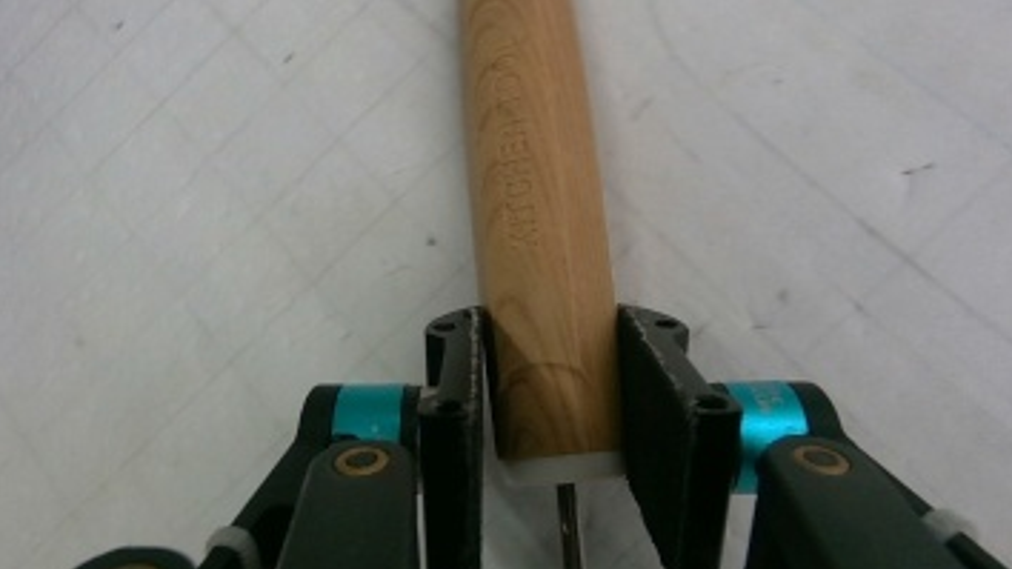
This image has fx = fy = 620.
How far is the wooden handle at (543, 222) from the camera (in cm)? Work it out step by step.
Physical size ≈ 1.9 cm
Edges: (476, 230), (601, 216)
Apparent size = √((601 − 476)² + (230 − 216)²) = 126 px
Distance = focal length × physical size / apparent size = 620 × 1.9 / 126 = 9.3 cm
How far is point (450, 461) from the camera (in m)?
0.070
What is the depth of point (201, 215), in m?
0.135
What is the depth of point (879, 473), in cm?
6.3
